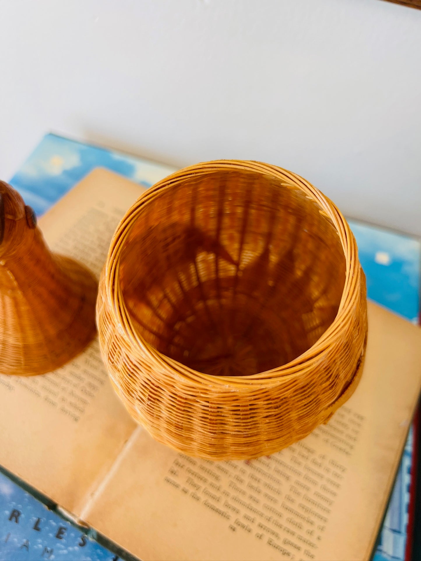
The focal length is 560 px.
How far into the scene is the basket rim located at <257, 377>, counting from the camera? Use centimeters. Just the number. 20.5
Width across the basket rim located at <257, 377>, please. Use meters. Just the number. 0.099
